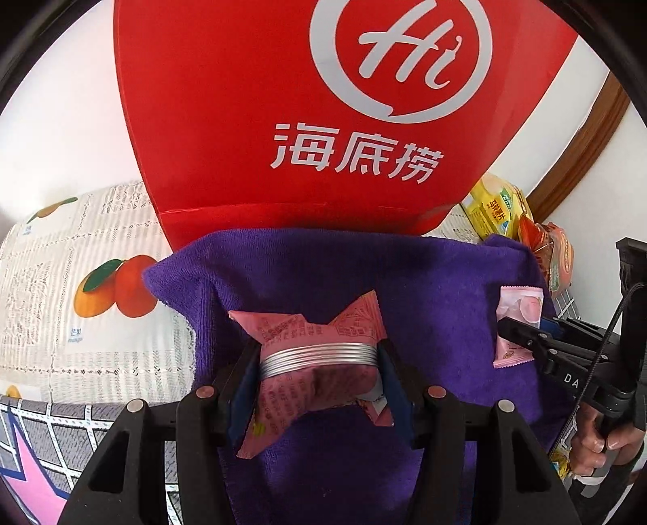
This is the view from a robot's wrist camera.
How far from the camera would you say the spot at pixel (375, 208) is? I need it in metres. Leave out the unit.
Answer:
0.16
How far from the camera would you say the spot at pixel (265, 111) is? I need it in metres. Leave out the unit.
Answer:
0.08
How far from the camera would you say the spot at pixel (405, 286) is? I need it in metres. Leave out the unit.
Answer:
0.18
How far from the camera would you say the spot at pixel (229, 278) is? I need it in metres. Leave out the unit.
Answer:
0.13
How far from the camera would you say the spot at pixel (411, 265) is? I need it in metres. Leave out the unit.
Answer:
0.18
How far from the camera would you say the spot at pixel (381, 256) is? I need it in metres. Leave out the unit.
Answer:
0.17
